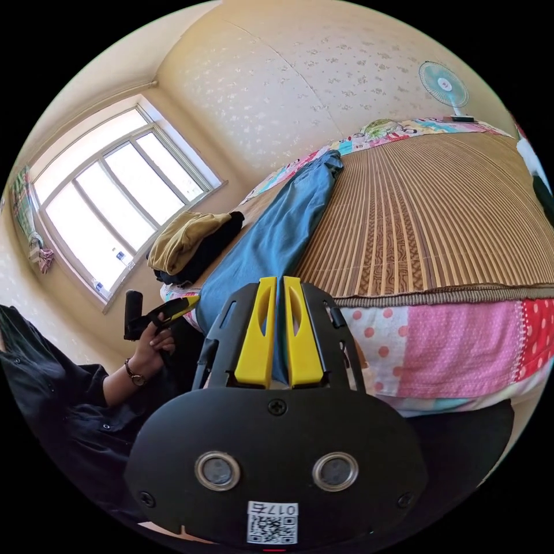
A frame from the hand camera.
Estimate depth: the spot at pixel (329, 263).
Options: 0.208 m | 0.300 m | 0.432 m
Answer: 0.208 m
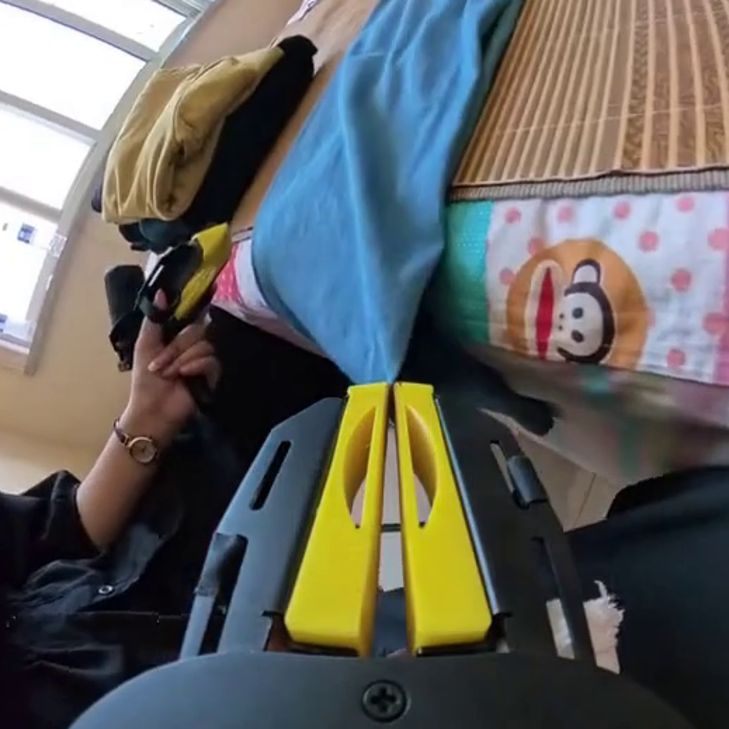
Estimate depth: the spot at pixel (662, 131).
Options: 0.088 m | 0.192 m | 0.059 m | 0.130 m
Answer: 0.130 m
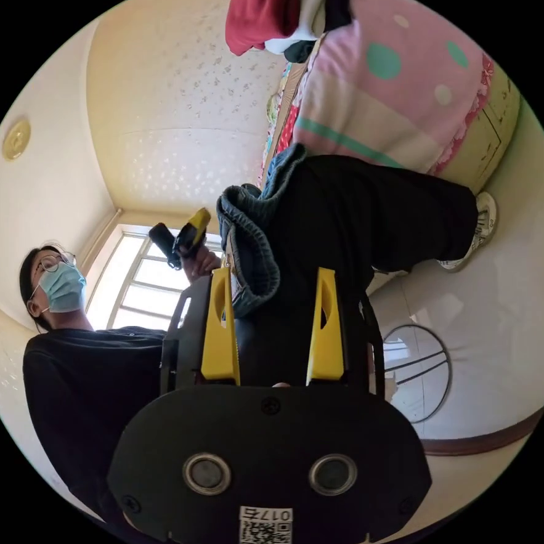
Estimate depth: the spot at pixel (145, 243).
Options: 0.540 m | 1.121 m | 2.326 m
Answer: 2.326 m
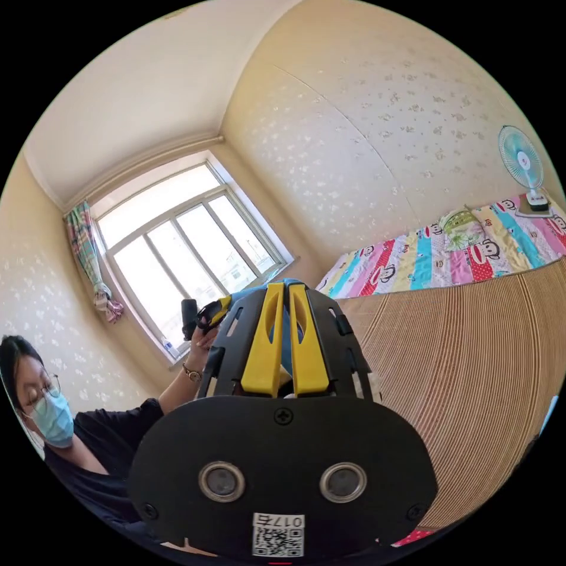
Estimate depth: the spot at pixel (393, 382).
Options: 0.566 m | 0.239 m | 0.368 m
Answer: 0.368 m
